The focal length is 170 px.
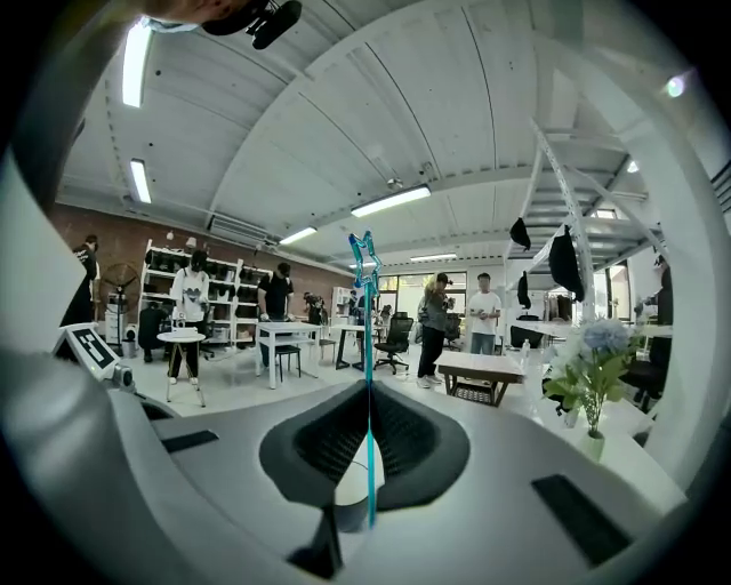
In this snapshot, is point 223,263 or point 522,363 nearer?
point 522,363

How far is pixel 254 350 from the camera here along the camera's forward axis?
367.7 cm

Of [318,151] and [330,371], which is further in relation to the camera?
[330,371]

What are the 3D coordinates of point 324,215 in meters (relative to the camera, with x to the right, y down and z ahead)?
(-0.920, -1.757, 3.597)

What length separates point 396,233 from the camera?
4.36 meters

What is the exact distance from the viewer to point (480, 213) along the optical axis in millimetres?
2956

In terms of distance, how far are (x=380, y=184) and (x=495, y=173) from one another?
1.72 metres

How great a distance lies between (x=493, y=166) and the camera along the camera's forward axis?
1.74 m

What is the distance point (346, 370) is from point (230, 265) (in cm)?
367.3

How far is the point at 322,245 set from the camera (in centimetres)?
534.5

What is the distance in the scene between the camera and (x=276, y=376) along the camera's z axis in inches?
95.42

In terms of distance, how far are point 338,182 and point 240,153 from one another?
1.52m

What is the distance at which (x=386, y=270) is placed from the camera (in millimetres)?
5897

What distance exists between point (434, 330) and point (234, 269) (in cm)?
463.8

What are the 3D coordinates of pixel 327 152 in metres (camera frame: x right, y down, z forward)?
(-0.525, -1.908, 1.917)

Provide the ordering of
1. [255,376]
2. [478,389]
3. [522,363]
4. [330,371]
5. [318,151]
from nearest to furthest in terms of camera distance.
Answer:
[522,363] < [478,389] < [318,151] < [255,376] < [330,371]

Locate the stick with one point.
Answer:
(369, 376)

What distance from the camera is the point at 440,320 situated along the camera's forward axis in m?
2.50
